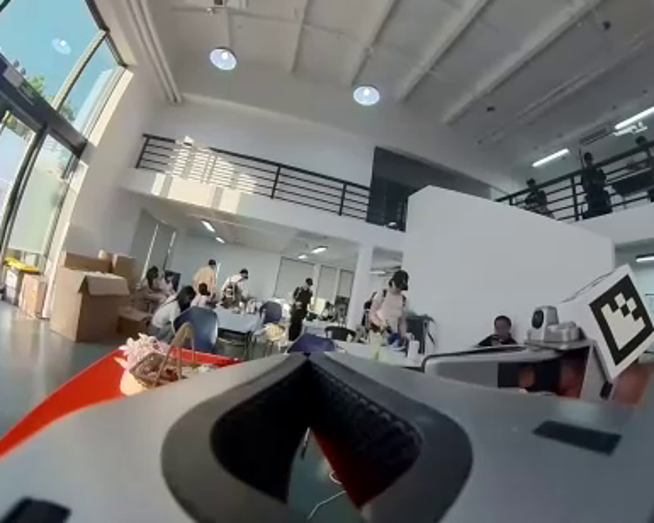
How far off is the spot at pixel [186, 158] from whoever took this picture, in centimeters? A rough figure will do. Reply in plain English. The camera is separated from the spot at pixel [186, 158] by 449 centimeters.
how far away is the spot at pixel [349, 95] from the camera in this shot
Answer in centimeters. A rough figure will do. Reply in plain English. The camera sees the spot at pixel [349, 95] at a depth of 529 centimeters.
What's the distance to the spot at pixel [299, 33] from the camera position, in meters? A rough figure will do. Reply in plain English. The range from the camera to the spot at pixel [299, 33] is 3.78 meters.
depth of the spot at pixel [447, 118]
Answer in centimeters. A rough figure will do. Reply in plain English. In camera coordinates, the spot at pixel [447, 118] has a depth of 569 centimeters.
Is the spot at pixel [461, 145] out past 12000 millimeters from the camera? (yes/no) no
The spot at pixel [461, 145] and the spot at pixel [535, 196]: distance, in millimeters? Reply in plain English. A string stretched from the spot at pixel [461, 145] to the spot at pixel [535, 196] would measure 2489 millimeters.
